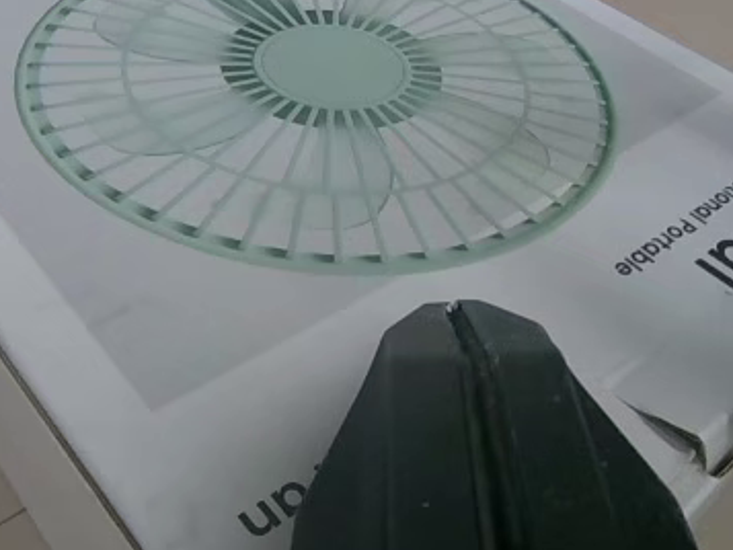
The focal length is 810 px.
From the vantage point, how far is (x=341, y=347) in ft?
0.36

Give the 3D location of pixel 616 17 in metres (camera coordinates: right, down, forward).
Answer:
(0.060, -0.062, 0.190)

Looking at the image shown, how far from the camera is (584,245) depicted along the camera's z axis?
131 mm

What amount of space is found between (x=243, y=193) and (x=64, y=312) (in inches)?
1.34

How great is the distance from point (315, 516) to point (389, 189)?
0.257 ft

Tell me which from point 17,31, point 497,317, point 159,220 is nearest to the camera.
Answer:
point 497,317

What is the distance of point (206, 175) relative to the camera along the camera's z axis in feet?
0.44

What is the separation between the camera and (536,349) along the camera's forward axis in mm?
83

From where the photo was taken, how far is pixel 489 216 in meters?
0.13

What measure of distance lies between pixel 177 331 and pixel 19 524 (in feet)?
0.30

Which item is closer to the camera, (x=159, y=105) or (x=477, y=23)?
(x=159, y=105)

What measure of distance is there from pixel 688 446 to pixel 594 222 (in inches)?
1.71

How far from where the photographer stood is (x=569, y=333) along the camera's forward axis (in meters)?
0.12

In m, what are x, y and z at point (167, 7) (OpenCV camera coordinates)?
(-0.040, -0.054, 0.165)

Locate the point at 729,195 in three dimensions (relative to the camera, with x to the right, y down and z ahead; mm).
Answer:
(67, -15, 145)

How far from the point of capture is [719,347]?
4.64 inches

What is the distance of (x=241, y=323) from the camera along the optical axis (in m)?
0.11

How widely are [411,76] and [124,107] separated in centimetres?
5.4

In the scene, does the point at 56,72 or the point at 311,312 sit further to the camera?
the point at 56,72

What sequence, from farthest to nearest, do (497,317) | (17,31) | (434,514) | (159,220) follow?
(17,31)
(159,220)
(497,317)
(434,514)

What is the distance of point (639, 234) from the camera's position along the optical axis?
0.13 metres

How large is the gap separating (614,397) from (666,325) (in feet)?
0.06

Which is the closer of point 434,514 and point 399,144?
point 434,514
